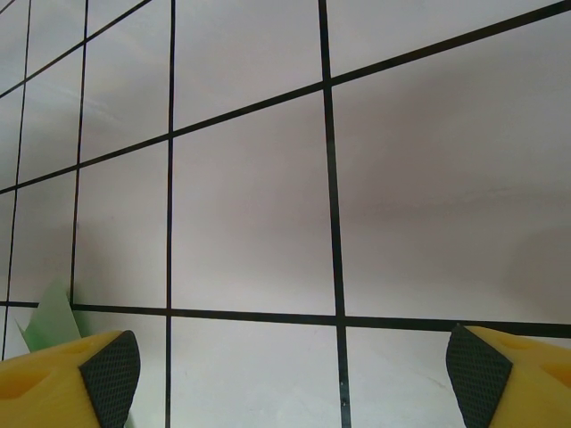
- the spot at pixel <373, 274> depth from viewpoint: 0.134 meters
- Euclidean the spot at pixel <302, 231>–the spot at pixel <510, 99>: 0.089 meters
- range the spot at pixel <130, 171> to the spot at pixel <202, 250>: 0.081 meters
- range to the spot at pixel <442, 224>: 0.123 meters
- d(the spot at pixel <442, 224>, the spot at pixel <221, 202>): 0.103 meters
